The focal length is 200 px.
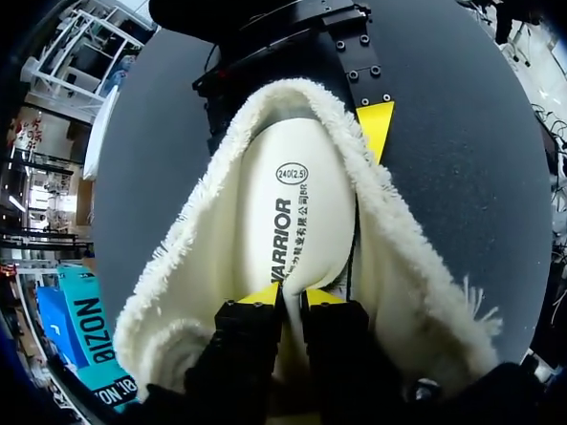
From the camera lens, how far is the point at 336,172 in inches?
3.47

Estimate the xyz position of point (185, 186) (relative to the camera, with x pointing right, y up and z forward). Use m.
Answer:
(-0.087, 0.022, 0.162)

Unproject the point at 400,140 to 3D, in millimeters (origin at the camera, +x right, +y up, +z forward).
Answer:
(70, 43, 102)

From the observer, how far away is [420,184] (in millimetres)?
97

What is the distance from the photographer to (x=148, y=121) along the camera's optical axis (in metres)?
0.20

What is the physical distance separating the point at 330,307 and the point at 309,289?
0.76 inches

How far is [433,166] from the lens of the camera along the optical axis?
9.4 cm

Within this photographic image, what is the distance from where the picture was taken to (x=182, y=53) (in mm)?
201

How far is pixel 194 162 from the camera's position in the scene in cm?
15.9

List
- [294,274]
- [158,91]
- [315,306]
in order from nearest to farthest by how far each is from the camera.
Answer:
[315,306], [294,274], [158,91]

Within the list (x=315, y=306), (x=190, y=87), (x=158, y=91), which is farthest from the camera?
(x=158, y=91)

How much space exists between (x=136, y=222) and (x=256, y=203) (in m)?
0.19

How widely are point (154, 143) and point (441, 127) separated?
0.27 m

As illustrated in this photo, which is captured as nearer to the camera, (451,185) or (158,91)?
(451,185)

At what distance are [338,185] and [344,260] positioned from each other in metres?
0.03

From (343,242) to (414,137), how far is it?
3.15 inches

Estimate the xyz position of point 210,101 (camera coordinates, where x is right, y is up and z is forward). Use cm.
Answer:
(-5.3, 7.9, 12.2)

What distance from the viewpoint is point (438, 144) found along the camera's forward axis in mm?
92

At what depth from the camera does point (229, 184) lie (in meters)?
0.10

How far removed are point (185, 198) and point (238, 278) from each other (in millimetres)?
98

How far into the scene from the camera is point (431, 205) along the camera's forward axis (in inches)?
3.69

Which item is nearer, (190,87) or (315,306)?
(315,306)

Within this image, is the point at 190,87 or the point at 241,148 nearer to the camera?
the point at 241,148
